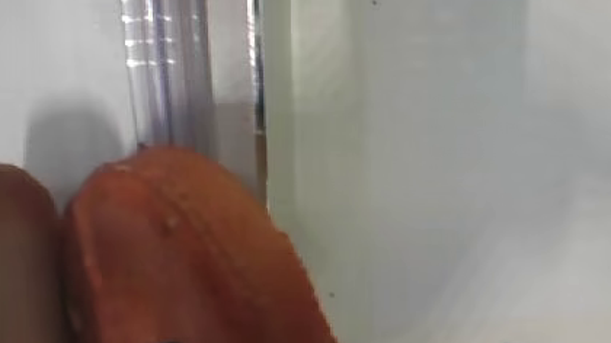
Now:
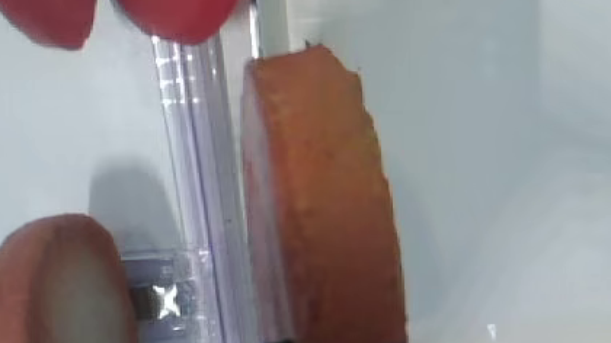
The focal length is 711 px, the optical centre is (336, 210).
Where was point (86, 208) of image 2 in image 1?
[20, 157]
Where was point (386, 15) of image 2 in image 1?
out of view
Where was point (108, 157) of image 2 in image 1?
[52, 95]
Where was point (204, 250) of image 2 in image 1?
hidden
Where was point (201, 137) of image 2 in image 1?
[173, 79]
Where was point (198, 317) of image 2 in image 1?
hidden
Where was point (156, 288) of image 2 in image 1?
hidden
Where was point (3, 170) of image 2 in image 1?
out of view
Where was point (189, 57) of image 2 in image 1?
out of view
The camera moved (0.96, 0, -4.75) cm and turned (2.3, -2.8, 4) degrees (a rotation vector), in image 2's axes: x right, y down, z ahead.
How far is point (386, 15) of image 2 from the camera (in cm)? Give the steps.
Same point in image 1: out of view, so can't triangulate
Depth by eye ≈ 23.4 cm
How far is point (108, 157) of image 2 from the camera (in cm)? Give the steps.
Same point in image 1: (52, 95)
Lens distortion: small
With the camera's turn undone = (52, 95) rotated by (-2.3, 2.8, -4) degrees = (87, 144)
Parallax in x = 87 − 108 = -21 px
Pixels from centre = 87 − 336 = -249 px
Depth = (focal length × move right − pixels from centre × move ahead) ÷ parallax = (711 × 0.96 − (-249) × (-4.75)) ÷ (-21) = (682.56 − 1182.75) ÷ (-21) = -500.19 ÷ (-21) = 23.8 cm
